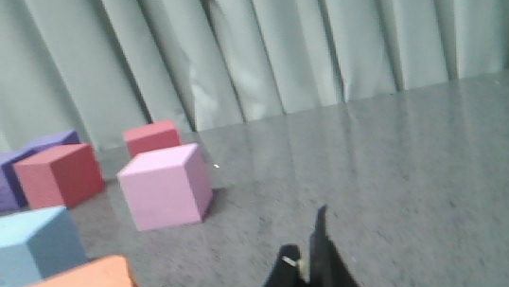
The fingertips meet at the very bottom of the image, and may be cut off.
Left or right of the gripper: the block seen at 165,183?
Hmm, left.

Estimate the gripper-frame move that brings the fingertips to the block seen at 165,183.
Move the gripper 130 mm left, 109 mm down and 295 mm forward.

